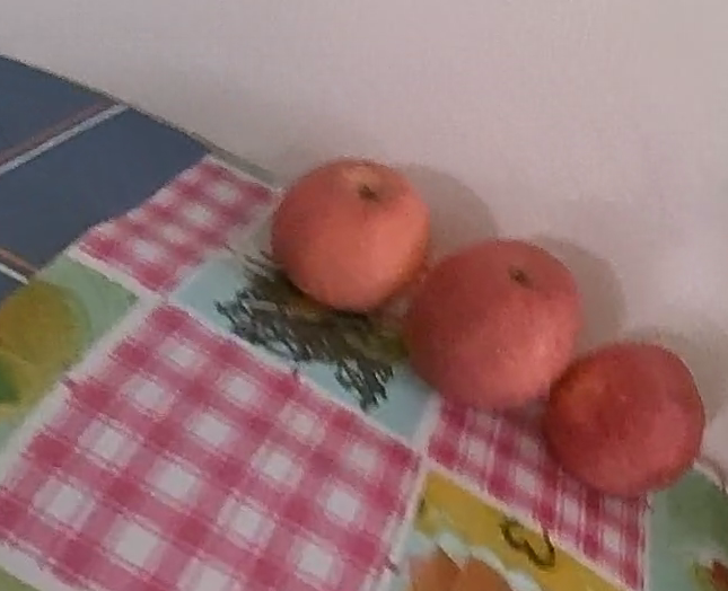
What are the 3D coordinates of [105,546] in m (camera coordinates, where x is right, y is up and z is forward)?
(-0.078, -0.072, 0.187)

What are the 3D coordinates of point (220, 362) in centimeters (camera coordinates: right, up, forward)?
(-5.5, -2.5, 26.4)

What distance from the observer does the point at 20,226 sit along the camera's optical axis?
28.4cm

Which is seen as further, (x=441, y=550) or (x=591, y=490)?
(x=591, y=490)

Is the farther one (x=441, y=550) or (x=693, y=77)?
(x=693, y=77)

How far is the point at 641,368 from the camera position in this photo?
297 millimetres

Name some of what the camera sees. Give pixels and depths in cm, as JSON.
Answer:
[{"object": "patterned tablecloth", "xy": [203, 468], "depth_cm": 22.2}]

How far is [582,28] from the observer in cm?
32.1

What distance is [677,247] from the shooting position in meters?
0.349

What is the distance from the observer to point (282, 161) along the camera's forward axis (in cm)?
39.5

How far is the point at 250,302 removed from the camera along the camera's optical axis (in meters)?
0.301

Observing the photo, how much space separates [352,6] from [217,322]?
0.619ft

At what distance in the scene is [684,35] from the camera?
30.6cm

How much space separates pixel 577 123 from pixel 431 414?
6.71 inches

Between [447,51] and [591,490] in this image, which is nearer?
[591,490]

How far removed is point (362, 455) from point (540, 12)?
23.6 centimetres

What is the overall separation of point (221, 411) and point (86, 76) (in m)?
0.272

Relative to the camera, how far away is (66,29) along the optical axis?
1.280 feet
